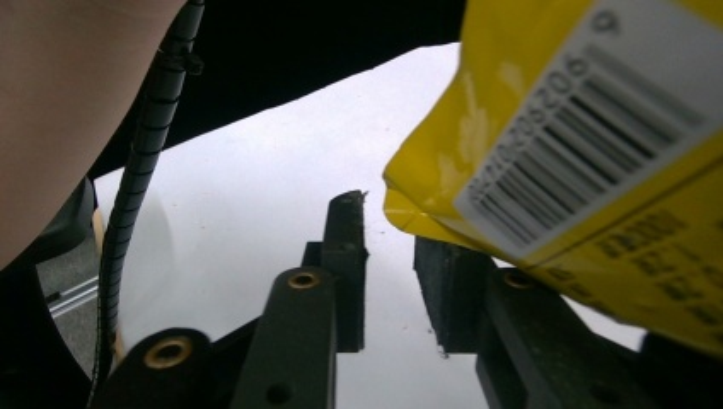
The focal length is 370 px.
**Can you tell how far the point at <495, 322> is from the camera, in mm?**
It's roughly 71 millimeters from the lens.

**Estimate the distance between the camera and the point at <287, 142>. (in mm)**
The point at <287, 142> sits about 361 millimeters away.

**Find the real distance, not the image one, between the point at <444, 46> and the point at <191, 270>. (in mm)**
About 390 millimeters.

**Tell me: the point at <62, 239> or the point at <444, 46>, which is nearer the camera?**
Closer: the point at <62, 239>

**Checking: how far is the point at <287, 142> from the point at <483, 367>, in mm?**
Estimated: 313 millimeters.

**Tell me the distance from the viewpoint to the point at <145, 270>. (in mm)**
Roughly 272 millimeters from the viewpoint.

**520 millimeters: is the point at <191, 270> farther than that from the camera? (yes/no)**
No.

